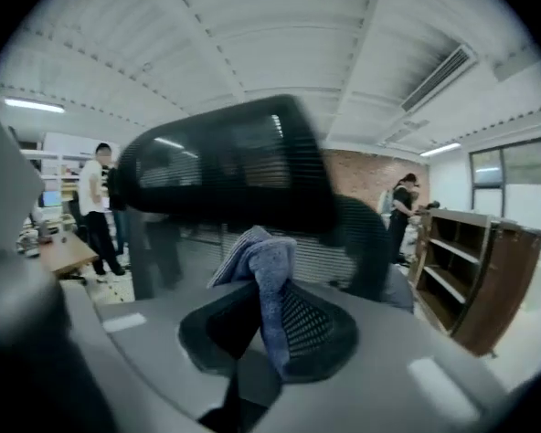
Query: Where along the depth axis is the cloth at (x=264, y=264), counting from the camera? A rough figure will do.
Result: 9 centimeters
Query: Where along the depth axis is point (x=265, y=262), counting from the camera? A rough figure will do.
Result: 9 centimeters
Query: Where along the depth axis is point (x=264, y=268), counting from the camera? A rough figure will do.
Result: 9 centimeters
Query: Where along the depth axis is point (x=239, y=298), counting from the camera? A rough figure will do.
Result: 8 centimeters
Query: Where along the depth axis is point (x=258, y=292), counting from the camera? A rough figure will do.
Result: 9 centimeters
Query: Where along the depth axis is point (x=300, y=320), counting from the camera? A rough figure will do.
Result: 8 centimeters
